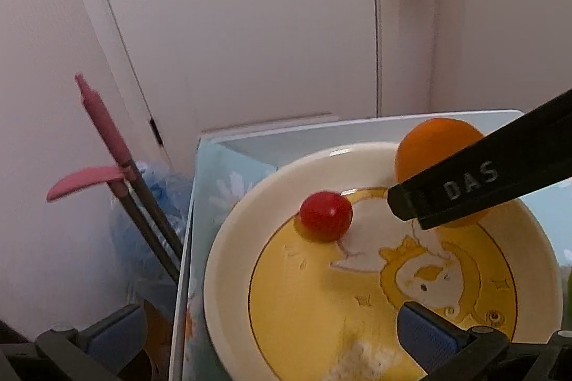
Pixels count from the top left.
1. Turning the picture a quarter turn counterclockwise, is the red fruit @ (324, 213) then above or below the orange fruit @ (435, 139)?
below
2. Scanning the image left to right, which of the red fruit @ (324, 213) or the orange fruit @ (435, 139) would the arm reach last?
the orange fruit
